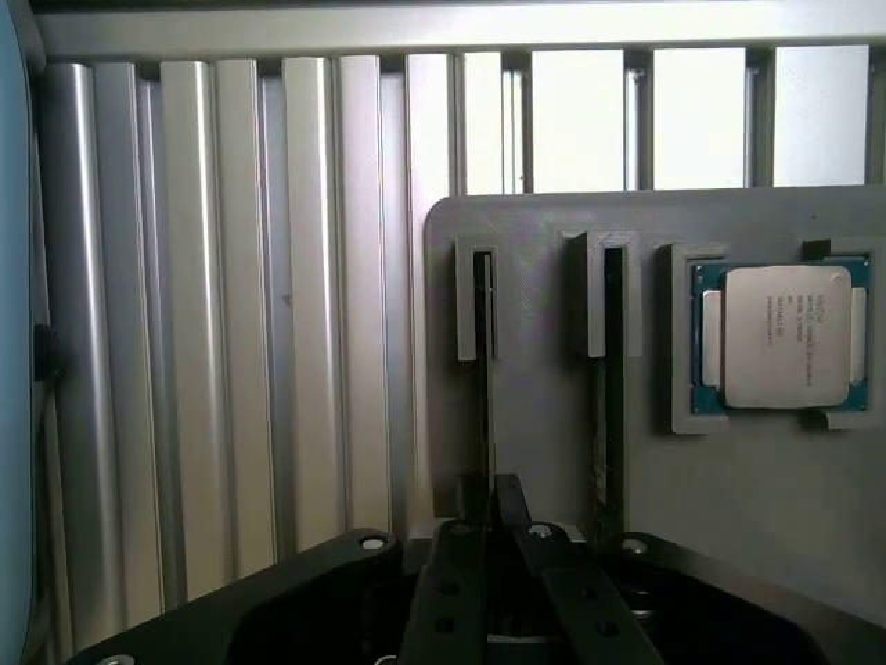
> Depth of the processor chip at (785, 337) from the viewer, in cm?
The depth is 15.8 centimeters.
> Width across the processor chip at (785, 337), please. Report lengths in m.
About 0.038 meters.
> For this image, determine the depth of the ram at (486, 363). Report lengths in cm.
I'd estimate 16.0 centimeters.
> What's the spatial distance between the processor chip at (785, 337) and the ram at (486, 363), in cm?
About 8.8 centimeters.
